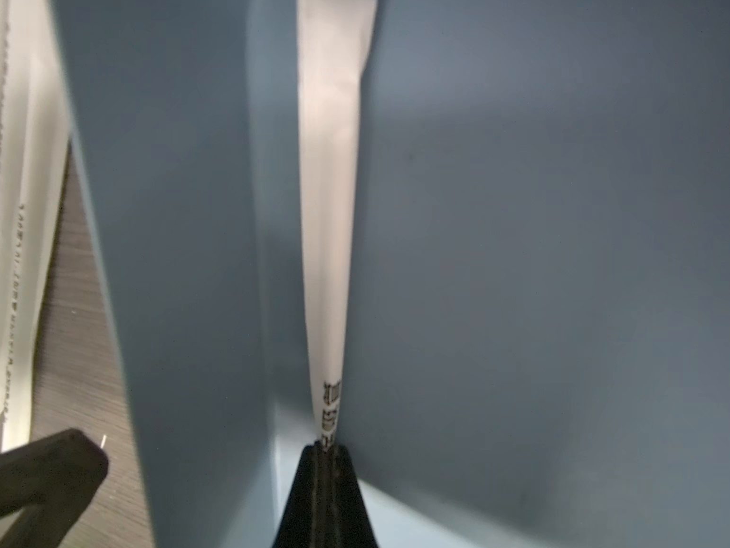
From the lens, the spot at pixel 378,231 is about 67 millimetres away.
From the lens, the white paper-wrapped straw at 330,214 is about 66 millimetres away.
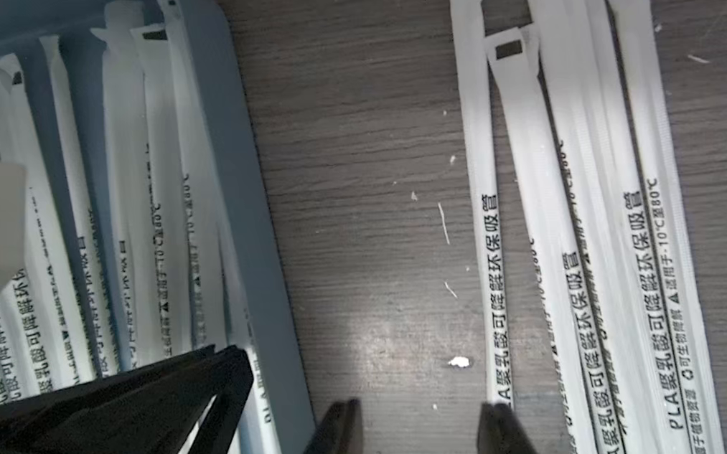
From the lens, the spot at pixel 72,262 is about 246 millimetres away.
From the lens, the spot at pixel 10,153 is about 240 millimetres away.
